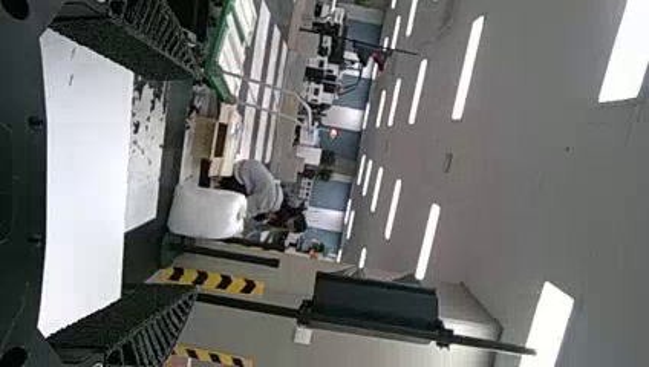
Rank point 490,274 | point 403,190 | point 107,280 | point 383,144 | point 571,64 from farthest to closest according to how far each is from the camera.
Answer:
point 383,144 → point 403,190 → point 490,274 → point 571,64 → point 107,280

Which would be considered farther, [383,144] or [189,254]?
[383,144]

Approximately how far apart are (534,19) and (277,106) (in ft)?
15.02

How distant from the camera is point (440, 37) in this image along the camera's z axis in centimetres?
593.3

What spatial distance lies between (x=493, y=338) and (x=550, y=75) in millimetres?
2114

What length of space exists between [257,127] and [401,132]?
3.71 meters

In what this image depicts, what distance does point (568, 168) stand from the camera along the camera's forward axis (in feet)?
7.21

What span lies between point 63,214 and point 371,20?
539.79 inches

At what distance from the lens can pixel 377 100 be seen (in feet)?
38.53

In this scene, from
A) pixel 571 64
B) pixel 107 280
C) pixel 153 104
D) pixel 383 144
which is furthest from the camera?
pixel 383 144

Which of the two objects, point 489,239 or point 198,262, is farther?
point 489,239

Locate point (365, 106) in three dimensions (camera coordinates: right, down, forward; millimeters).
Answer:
(1525, -2868, 12553)

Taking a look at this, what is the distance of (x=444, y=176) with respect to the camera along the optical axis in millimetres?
4438

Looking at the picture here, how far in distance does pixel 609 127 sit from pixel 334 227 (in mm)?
10992

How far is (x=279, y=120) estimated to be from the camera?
7114mm

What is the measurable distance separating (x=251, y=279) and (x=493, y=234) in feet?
7.05

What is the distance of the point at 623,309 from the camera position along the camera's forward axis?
1.65m

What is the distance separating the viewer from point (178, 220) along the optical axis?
2.47 metres

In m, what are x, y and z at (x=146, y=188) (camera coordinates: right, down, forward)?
(-1.152, 0.044, 2.133)

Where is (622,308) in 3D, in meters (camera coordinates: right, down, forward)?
(1.491, 0.634, 1.652)

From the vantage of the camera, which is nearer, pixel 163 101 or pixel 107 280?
pixel 107 280

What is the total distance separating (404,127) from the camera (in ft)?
24.35

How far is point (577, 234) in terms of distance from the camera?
2.02m
